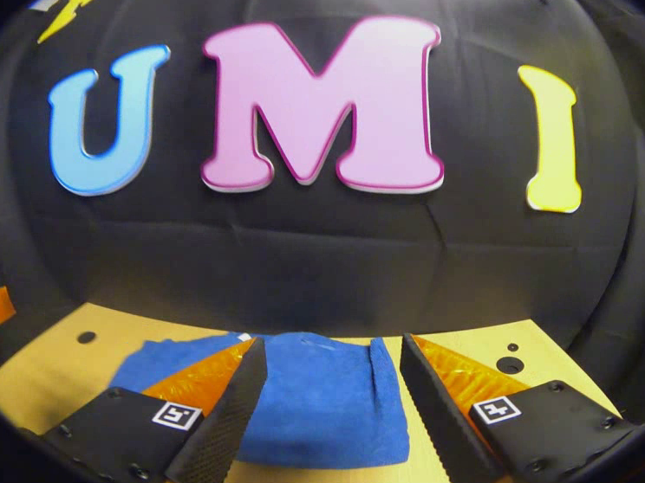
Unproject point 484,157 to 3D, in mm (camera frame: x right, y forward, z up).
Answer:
(253, 362, 146)

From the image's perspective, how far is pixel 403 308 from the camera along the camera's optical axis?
0.469 meters

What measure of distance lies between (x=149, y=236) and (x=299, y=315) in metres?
0.324

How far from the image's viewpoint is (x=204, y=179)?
395 millimetres

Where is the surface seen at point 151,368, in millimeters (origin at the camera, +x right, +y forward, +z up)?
(-303, 375, -259)

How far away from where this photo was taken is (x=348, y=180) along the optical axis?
15.19 inches

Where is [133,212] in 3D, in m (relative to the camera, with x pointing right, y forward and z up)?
(-0.351, 0.425, 0.058)

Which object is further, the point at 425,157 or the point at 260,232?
the point at 260,232

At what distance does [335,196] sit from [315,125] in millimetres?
121

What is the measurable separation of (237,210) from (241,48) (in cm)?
30.4

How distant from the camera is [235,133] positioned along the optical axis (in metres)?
0.369

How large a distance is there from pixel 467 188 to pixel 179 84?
0.507m

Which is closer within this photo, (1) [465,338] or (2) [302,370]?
(2) [302,370]

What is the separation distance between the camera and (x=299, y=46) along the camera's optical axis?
0.320 m

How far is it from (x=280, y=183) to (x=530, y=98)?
1.545 feet

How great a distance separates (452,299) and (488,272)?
0.280ft

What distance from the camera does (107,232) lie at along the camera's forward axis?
0.443m

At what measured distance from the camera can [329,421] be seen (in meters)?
0.291

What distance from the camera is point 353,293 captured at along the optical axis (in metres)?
0.461

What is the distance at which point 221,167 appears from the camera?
38.8 cm
